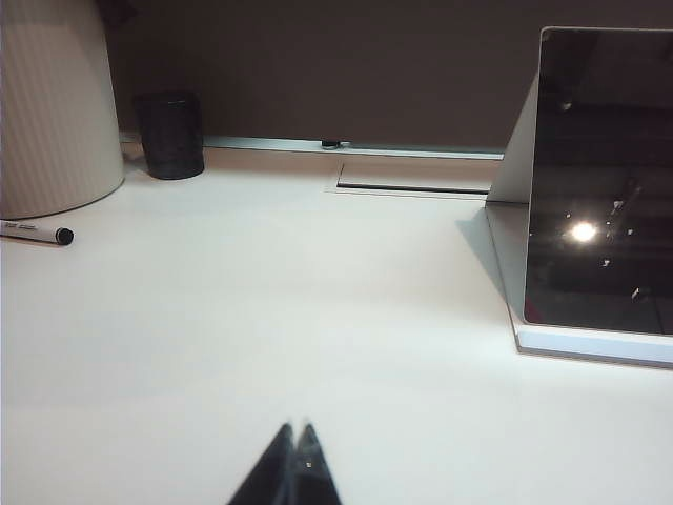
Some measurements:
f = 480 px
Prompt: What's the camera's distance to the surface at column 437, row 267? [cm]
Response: 44.5 cm

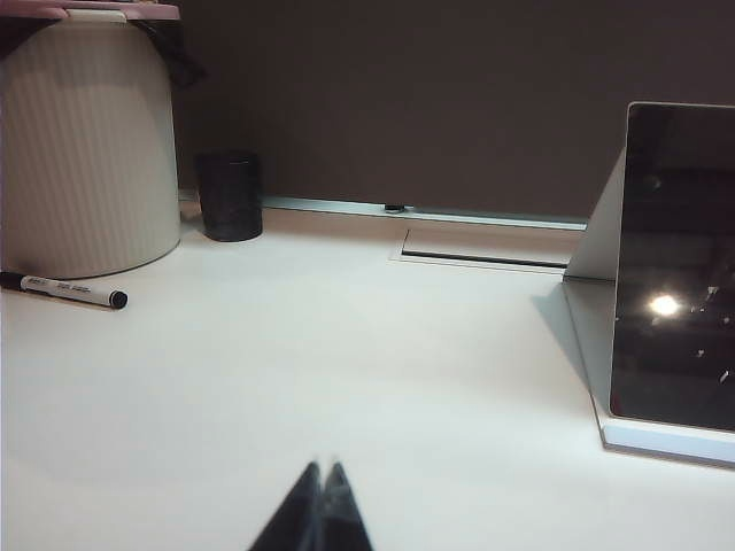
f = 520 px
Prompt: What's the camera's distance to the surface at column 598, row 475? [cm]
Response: 32.2 cm

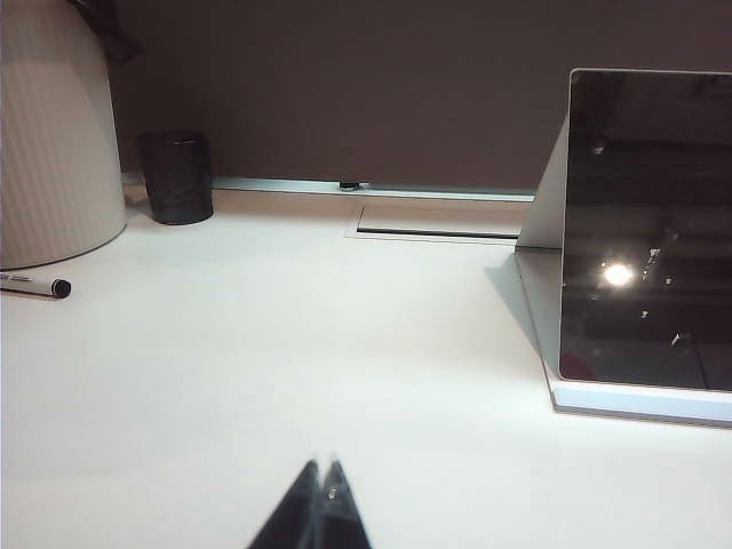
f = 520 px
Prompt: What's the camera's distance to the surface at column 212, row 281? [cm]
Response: 51.0 cm

